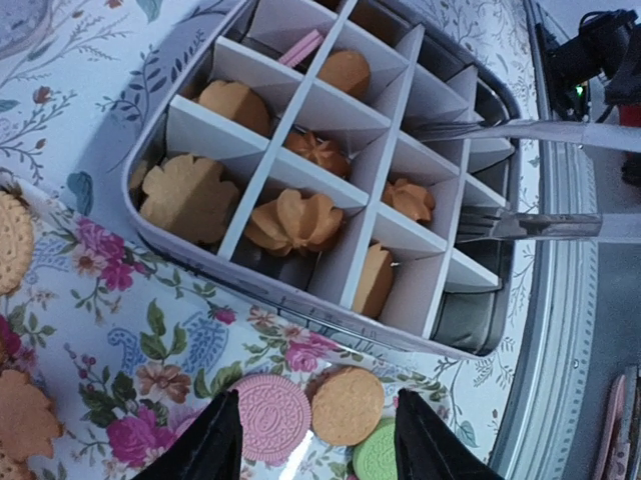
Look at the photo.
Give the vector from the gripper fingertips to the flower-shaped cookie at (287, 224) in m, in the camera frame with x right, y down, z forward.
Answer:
(-0.012, -0.056, 0.037)
